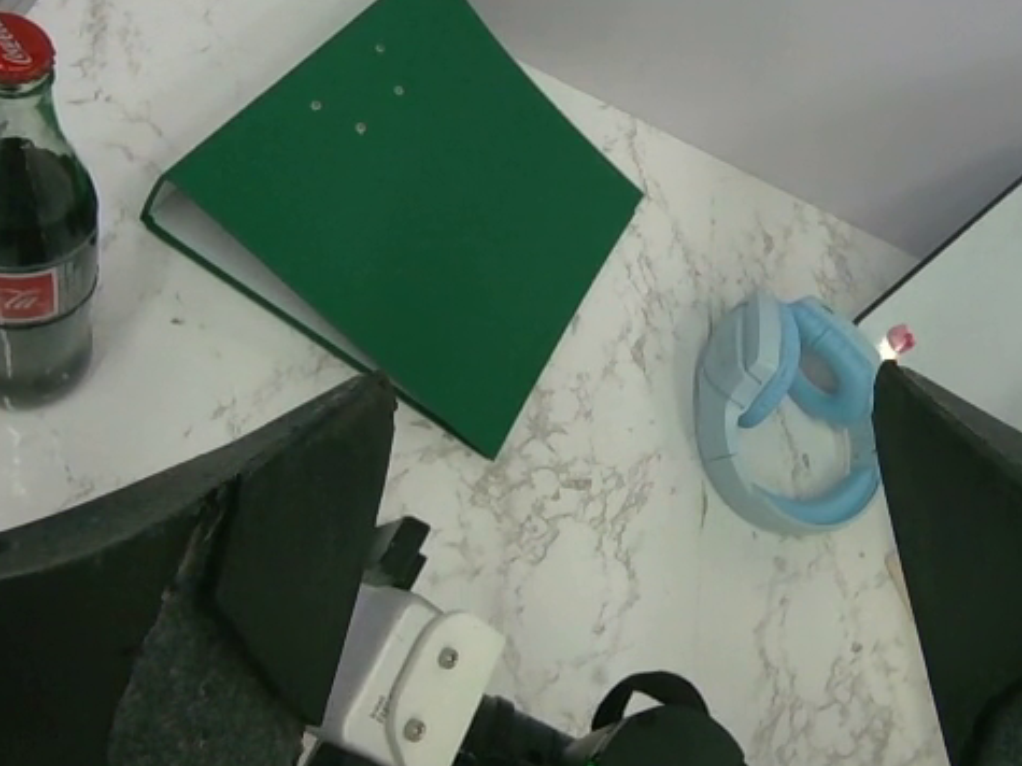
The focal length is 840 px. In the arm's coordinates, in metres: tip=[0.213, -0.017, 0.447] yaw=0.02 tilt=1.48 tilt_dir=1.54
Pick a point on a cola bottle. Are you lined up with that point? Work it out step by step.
Cola bottle: at (13, 229)
Going straight down, the gripper lands at: (235, 699)
Gap right in the picture: about -0.150 m
Gap up in the picture: about 0.141 m
Picture right, in the arm's axes = (cos(yaw), sin(yaw)) = (cos(0.02), sin(0.02)) = (1.000, 0.020)
Picture up, in the arm's axes = (-sin(yaw), cos(yaw)) = (-0.020, 1.000)
Move = gap right * picture right + gap up * picture up = -0.150 * (1.000, 0.020) + 0.141 * (-0.020, 1.000) = (-0.153, 0.138) m
New position = tip + move = (0.213, -0.017) + (-0.153, 0.138) = (0.060, 0.121) m
Distance to move = sqrt((-0.153)^2 + 0.138^2) = 0.206 m
Lined up (within 0.02 m)? 0.206 >= 0.02, so no
